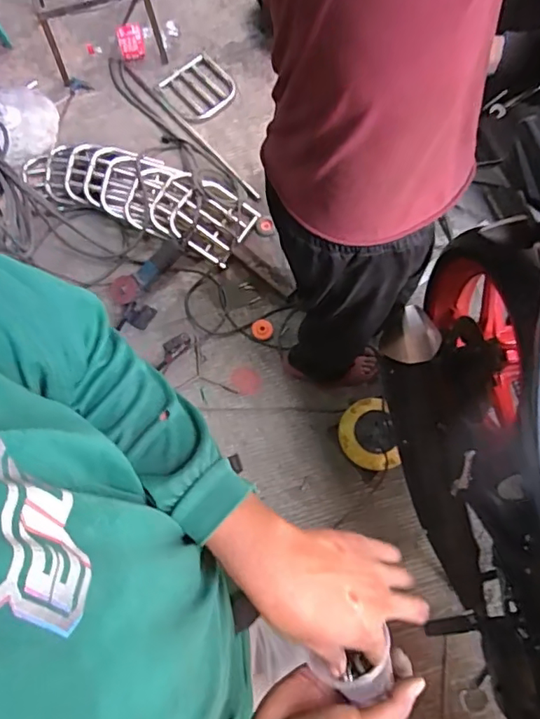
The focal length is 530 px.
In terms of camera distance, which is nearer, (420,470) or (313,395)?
(420,470)

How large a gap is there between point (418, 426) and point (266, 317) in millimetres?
678

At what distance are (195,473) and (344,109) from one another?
43.6 centimetres

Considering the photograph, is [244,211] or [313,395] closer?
[313,395]

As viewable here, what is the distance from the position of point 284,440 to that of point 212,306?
49.8 centimetres

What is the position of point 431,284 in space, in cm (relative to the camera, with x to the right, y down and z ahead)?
(42.8, -19.7, 144.6)

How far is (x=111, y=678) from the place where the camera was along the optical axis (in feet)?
0.790

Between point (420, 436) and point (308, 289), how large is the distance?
0.435 meters

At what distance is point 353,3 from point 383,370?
0.767 metres

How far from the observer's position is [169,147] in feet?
6.318

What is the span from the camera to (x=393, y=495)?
149.0cm

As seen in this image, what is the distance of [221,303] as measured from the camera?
5.726 ft

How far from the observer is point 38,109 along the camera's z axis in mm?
1991

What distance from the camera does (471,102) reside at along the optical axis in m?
0.642

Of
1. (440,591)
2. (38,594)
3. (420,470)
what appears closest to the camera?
(38,594)

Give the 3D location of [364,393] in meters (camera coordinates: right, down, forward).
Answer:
(0.274, 0.100, 1.561)

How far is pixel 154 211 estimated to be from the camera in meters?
1.794

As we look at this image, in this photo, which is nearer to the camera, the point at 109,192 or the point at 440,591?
the point at 440,591

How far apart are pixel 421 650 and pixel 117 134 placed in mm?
1900

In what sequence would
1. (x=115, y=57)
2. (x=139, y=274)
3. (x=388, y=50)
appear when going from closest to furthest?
(x=388, y=50) < (x=139, y=274) < (x=115, y=57)

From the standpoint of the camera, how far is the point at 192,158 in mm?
1868

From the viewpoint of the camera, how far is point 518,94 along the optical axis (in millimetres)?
827

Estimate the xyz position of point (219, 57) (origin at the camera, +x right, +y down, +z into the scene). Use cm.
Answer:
(-19.2, -113.5, 205.4)
